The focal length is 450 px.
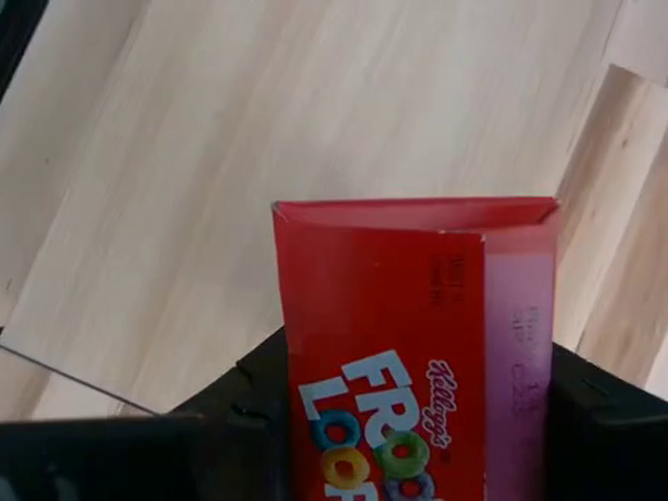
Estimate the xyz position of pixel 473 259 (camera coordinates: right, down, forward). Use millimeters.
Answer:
(19, 1, 60)

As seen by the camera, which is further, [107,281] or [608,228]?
[608,228]

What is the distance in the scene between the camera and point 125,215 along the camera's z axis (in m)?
0.223

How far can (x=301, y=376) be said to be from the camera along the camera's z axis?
0.070m

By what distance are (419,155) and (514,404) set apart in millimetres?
169

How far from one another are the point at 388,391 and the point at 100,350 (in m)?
0.193

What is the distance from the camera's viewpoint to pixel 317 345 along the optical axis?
0.069 m

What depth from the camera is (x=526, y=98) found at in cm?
21.8

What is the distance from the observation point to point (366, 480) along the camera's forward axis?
0.068 meters

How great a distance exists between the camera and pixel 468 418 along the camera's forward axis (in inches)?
2.49

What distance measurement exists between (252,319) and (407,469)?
0.520ft

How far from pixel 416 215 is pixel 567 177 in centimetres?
22.6

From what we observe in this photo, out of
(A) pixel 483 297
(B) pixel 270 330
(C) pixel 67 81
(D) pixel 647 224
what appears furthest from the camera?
(C) pixel 67 81

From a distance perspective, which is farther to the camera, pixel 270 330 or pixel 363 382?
pixel 270 330

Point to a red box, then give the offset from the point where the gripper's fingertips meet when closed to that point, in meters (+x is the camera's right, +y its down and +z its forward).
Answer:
(415, 354), offset (-0.006, -0.004, -0.044)

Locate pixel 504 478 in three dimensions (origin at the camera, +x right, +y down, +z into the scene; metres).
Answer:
(0.025, 0.034, 0.065)

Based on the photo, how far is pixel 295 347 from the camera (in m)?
0.070

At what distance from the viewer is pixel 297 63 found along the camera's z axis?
0.731 feet
